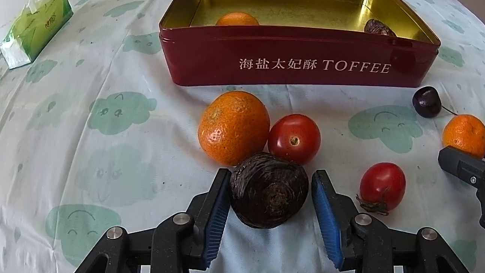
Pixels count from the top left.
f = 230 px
Is a gripper opening of 60mm too small to fit around the dark wrinkled fruit at (268, 186)?
[1] No
[2] Yes
[1]

The tomato at (293, 139) stays where it is. Does the dark wrinkled fruit at (268, 186) need to move up or down in the image to get there?
[1] up
[2] down
[1]

